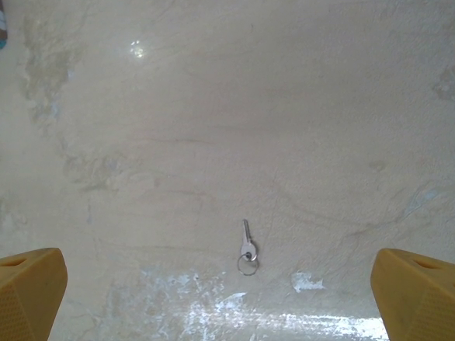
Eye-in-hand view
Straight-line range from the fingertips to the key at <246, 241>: 14.6 cm.
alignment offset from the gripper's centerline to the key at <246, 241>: Right: 2.2 cm, down: 9.4 cm.
